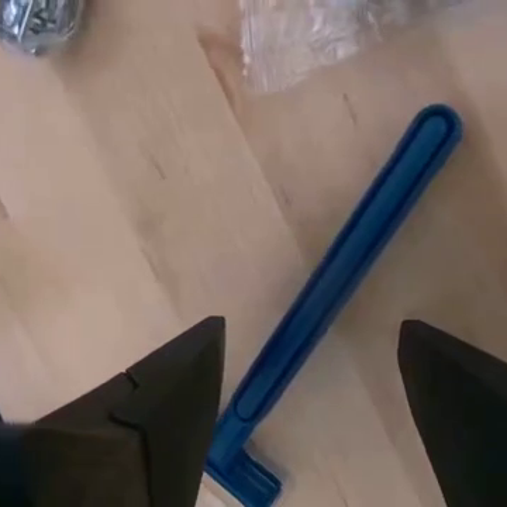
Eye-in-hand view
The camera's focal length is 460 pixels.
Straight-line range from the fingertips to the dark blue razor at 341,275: 1.6 centimeters.
